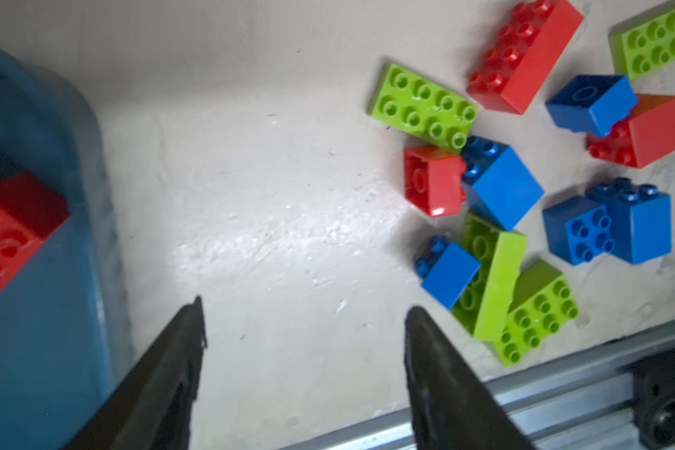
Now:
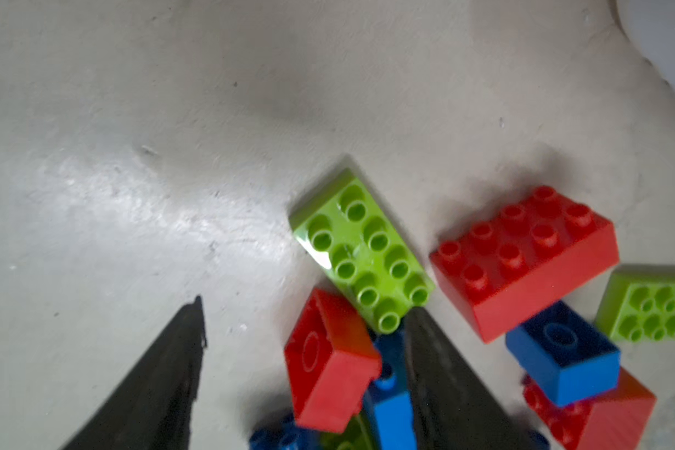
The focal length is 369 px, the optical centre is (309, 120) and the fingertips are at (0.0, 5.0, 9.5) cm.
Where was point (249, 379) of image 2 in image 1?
[393, 227]
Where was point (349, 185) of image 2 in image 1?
[390, 69]
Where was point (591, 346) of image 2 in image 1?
[605, 86]
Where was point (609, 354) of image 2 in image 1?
[619, 82]
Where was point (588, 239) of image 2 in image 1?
[552, 15]
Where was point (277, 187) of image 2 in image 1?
[351, 96]
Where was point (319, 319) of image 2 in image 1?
[414, 158]
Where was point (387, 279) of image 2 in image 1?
[443, 113]
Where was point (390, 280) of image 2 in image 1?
[445, 113]
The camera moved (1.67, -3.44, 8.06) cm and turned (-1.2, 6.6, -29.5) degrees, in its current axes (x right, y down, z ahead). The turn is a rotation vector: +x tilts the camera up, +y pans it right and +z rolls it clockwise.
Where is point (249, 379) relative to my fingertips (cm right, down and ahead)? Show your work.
Same point in image 1: (393, 227)
Lens distortion: small
With the camera's turn undone = (393, 227) rotated by (1.2, -6.6, 29.5) degrees = (291, 234)
Shift in y = 234 - 379 = -145 px
Pixels from centre = 234 - 120 = 114 px
Depth = (focal length · move down - pixels from centre · move ahead) / shift = (369 · (-3.44) - 114 · 8.06) / (-145) = (-1269.36 - 918.84) / (-145) = -2188.2 / (-145) = 15.1 cm
Right of the camera ≈ -2.5 cm
Down from the camera ≈ 10.0 cm
From the fingertips = (right, down, depth) - fingertips = (-2.5, 10.0, 15.1) - (0.0, 5.0, 9.5) = (-2.5, 5.0, 5.6) cm
Between the fingers? no
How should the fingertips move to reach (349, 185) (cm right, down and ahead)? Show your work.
Same point in image 1: (390, 69)
Lens distortion: small, but non-square pixels can throw off triangulation
Depth ≈ 14.0 cm
Right of the camera ≈ 1.5 cm
Down from the camera ≈ 2.3 cm
From the fingertips = (right, down, depth) - fingertips = (1.5, 2.3, 14.0) - (0.0, 5.0, 9.5) = (1.5, -2.7, 4.5) cm
Between the fingers? no
